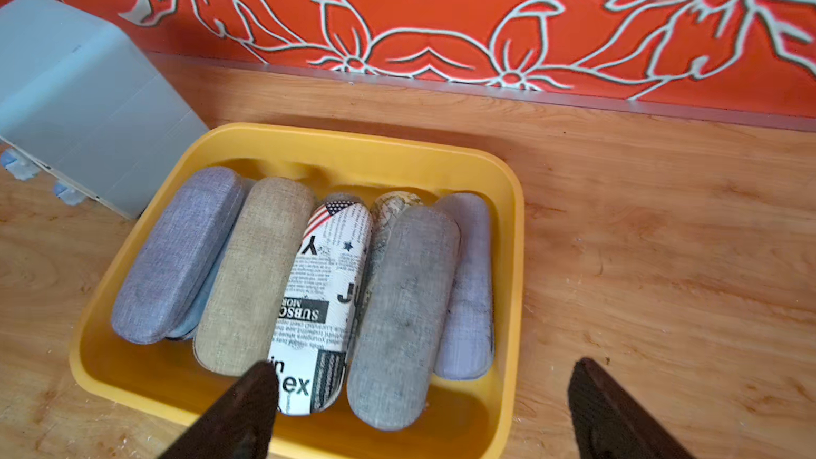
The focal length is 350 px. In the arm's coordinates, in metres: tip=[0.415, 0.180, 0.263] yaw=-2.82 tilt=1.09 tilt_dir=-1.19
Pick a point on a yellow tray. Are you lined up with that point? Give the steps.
Yellow tray: pixel (468, 414)
Going straight down, the gripper lands at: (459, 428)
Offset right in the image: about 0.008 m
Offset up in the image: about 0.009 m
Image right, in the arm's axes = (cos(yaw), sin(yaw)) = (cos(-2.82), sin(-2.82)) = (-0.949, -0.316)
Image up, in the arm's axes = (-sin(yaw), cos(yaw)) = (0.316, -0.949)
Move = offset right * image right + offset up * image up = 0.008 * (-0.949, -0.316) + 0.009 * (0.316, -0.949) = (-0.005, -0.011) m
Goal = tip + move = (0.415, 0.180) + (-0.005, -0.011) = (0.410, 0.169) m
Length of the move = sqrt((-0.005)^2 + (-0.011)^2) = 0.012 m
Lined up (within 0.02 m)? 0.012 < 0.02, so yes
